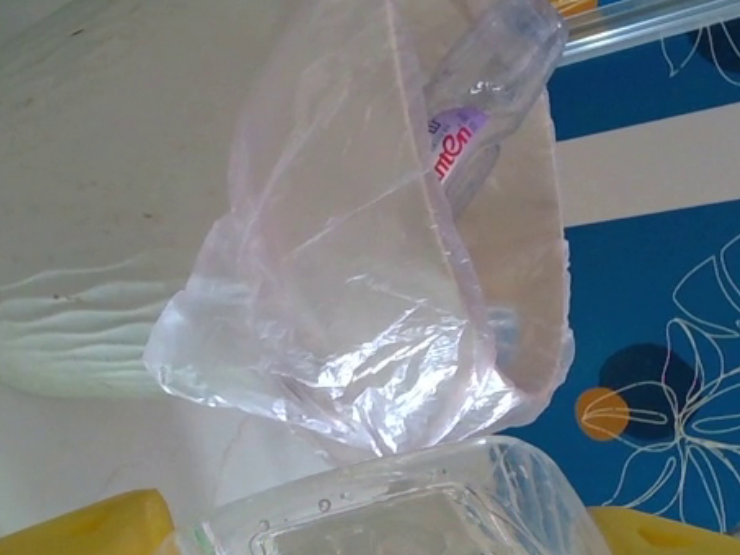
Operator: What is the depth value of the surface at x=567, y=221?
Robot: 0.792 m.
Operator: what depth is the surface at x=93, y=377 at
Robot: 0.324 m.
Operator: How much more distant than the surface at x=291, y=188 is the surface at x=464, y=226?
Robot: 0.234 m.
